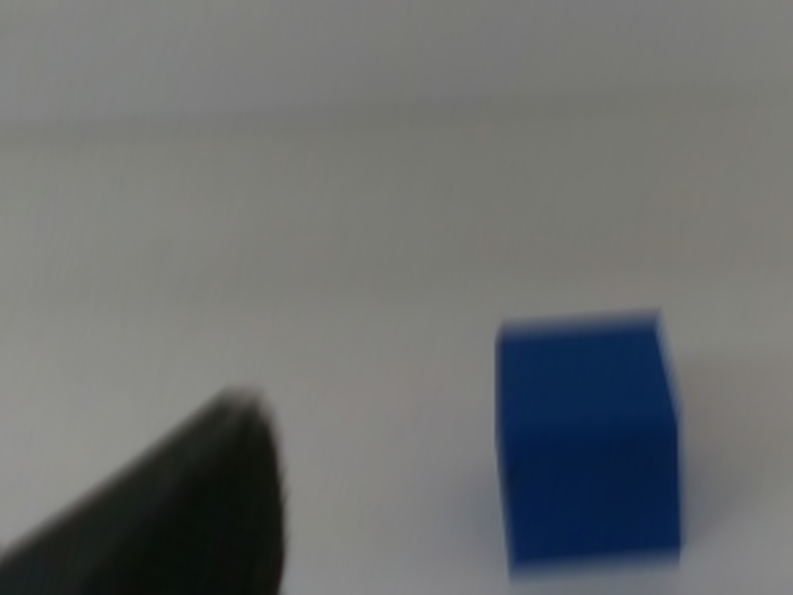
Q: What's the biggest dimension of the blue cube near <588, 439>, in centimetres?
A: around 6.9 cm
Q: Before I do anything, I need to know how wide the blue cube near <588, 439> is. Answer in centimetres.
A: around 4.8 cm
